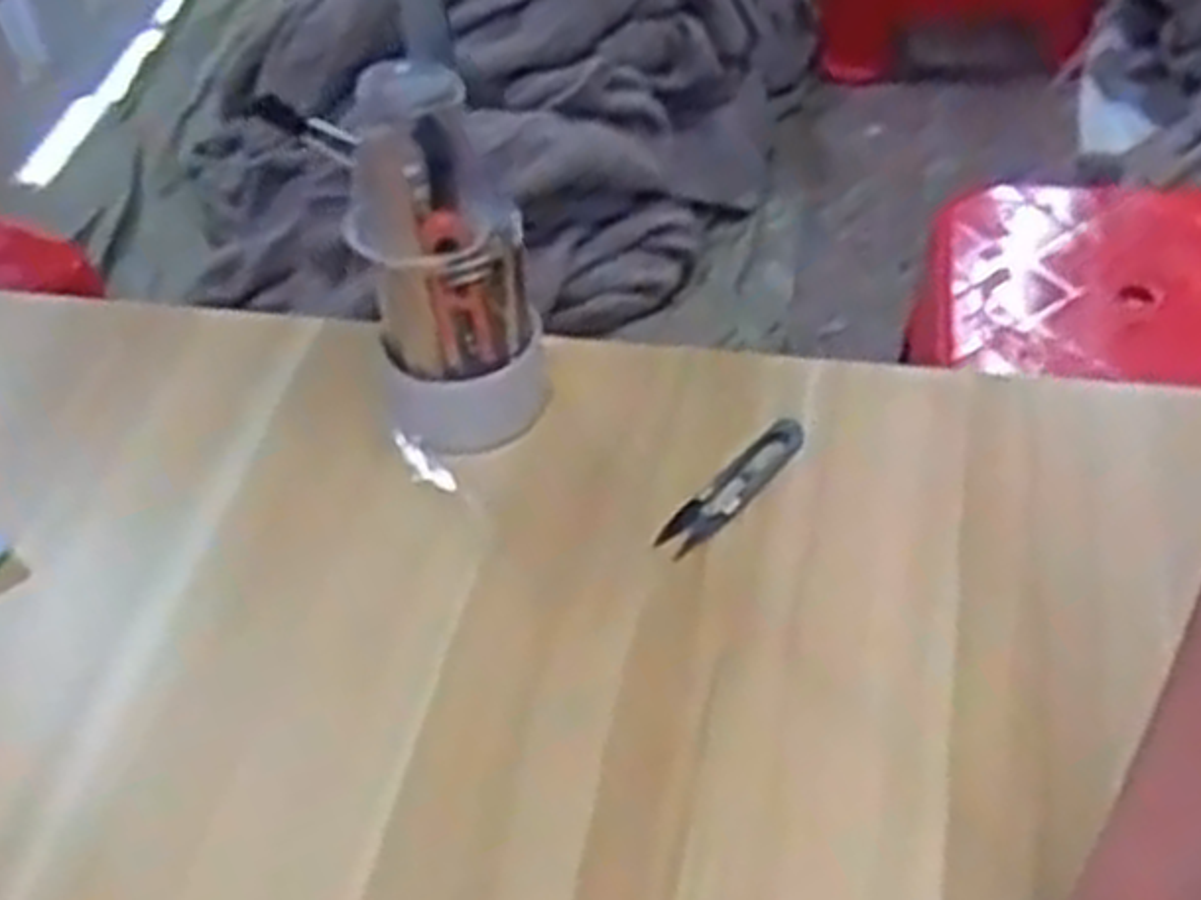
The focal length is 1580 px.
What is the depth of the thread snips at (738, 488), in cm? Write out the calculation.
Endpoints: (657, 547), (797, 420)
True size ≈ 9.3 cm
Size in pixels = √((797 − 657)² + (547 − 420)²) = 189 px
Depth = focal length × true size ÷ size in pixels = 1580 × 9.3 ÷ 189 = 77.7 cm
